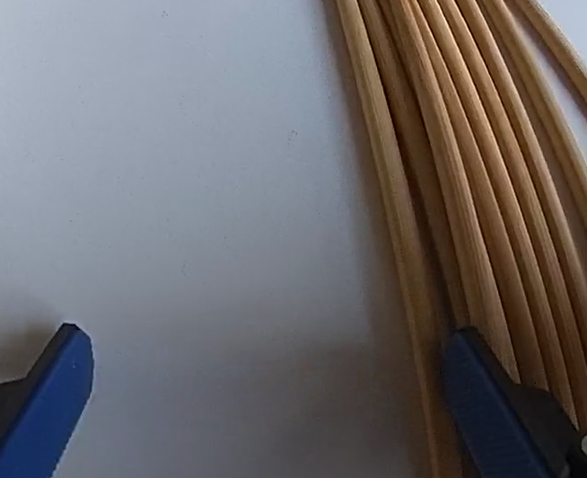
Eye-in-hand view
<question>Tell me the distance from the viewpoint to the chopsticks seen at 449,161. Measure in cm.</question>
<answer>13.7 centimetres</answer>
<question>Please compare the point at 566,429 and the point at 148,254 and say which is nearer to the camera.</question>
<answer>The point at 566,429</answer>
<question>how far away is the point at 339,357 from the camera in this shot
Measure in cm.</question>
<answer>12.8 centimetres</answer>
